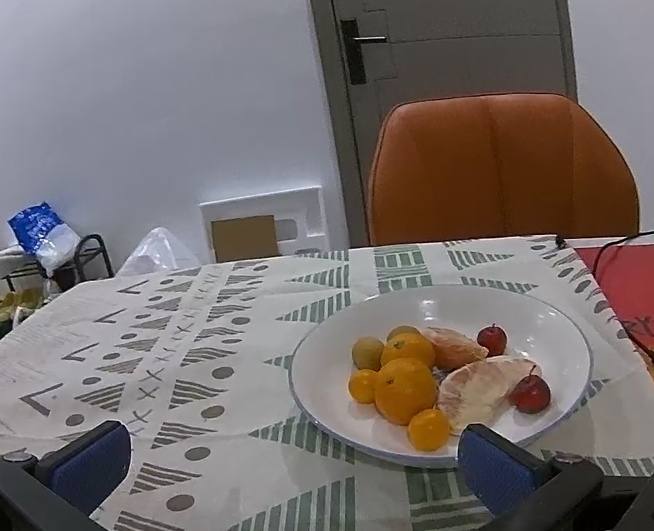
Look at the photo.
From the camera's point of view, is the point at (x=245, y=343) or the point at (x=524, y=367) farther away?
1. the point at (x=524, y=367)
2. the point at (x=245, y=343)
2.
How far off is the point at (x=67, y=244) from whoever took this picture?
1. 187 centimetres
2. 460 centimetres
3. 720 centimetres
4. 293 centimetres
1.
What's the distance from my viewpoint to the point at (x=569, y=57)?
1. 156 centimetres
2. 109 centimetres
1.
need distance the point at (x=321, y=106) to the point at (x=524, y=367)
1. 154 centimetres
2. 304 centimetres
1.
